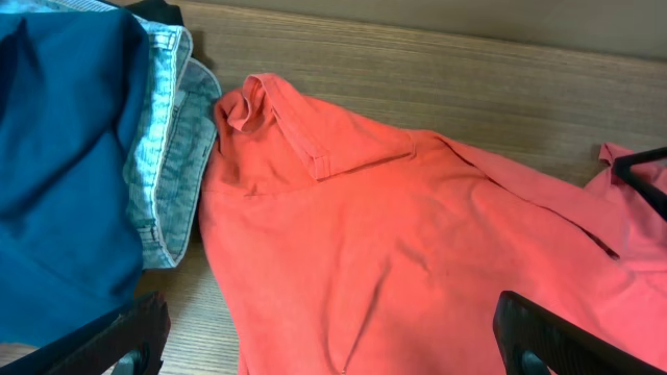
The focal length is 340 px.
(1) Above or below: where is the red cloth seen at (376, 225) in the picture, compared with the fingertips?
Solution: Above
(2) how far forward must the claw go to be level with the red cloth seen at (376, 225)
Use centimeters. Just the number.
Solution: 20.3
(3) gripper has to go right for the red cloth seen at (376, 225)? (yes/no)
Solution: Yes
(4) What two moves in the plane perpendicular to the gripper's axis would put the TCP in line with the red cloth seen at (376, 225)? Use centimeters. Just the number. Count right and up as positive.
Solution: 4.1, -10.1
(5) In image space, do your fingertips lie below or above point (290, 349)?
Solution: Above
